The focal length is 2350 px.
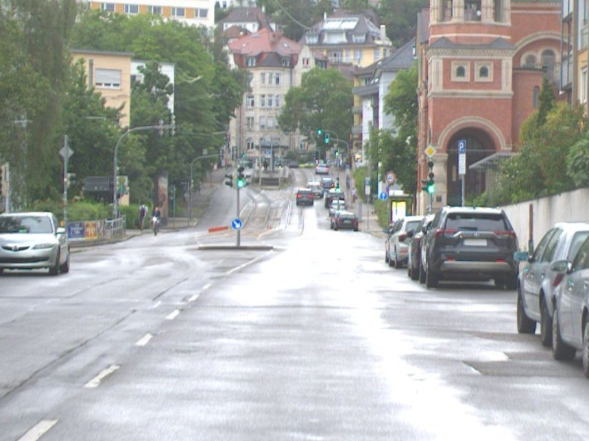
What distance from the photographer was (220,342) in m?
24.1

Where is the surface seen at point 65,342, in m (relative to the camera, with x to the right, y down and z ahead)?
(-2.27, 1.21, 23.31)

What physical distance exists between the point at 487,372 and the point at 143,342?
13.7 ft

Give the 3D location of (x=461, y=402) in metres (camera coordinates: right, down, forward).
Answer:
(1.26, 1.36, 17.68)

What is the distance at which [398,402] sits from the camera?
17.4m

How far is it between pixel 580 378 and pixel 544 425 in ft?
13.7

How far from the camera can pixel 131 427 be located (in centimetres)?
1518

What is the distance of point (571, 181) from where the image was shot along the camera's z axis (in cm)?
6946

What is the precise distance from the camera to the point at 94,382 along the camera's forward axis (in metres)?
19.0

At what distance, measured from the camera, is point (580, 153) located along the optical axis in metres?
64.3

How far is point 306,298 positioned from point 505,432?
58.2ft

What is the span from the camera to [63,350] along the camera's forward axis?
22.2m

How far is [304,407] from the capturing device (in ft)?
55.3

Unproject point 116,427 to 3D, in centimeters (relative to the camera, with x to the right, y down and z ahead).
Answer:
(-115, 133, 1516)

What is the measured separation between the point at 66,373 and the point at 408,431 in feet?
16.1

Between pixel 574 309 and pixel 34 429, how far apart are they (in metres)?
10.4

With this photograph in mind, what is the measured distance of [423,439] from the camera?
1500 centimetres
